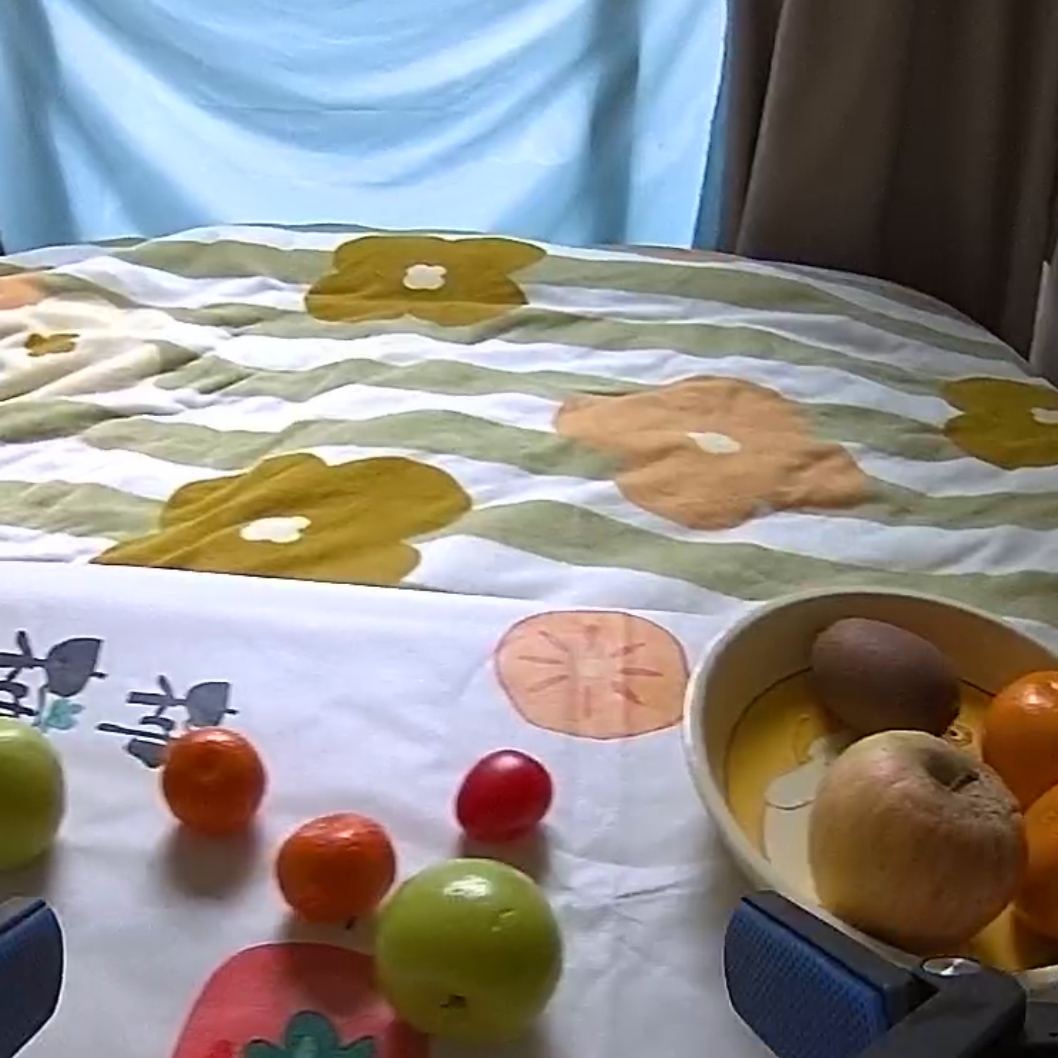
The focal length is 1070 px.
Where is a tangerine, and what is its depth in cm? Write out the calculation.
Location: (336, 865)
Opposite edges: (275, 869), (396, 869)
Size in the image = 396 − 275 = 121 px
True size ≈ 3.8 cm
Distance from the camera = focal length × true size / size in the image = 1070 × 3.8 / 121 = 33.6 cm
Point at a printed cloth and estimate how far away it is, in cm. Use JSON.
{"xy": [597, 961], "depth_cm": 32.5}
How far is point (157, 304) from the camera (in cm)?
119.6
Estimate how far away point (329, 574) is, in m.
0.78
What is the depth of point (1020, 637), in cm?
39.4
